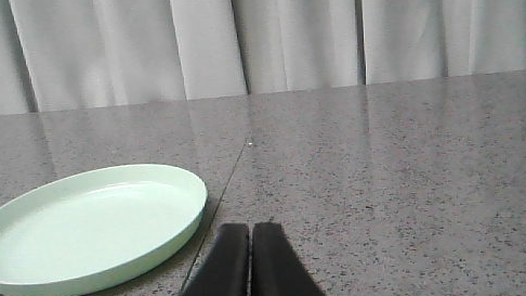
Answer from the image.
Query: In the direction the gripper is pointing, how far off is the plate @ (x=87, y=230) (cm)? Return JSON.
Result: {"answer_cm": 27.9}
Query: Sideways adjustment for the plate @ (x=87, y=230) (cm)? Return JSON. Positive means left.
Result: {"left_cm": 13.1}
